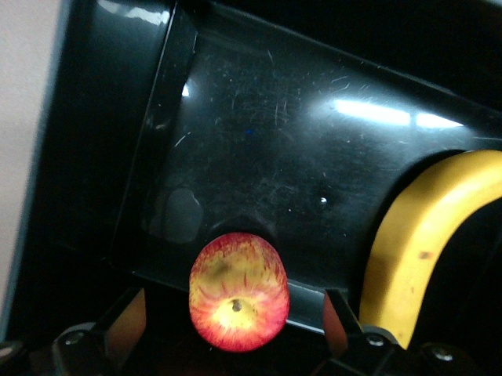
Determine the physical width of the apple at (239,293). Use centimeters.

6.3cm

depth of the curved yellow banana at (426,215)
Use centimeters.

20.0cm

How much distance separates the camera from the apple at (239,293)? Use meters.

0.184m

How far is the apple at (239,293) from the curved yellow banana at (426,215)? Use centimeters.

13.2cm

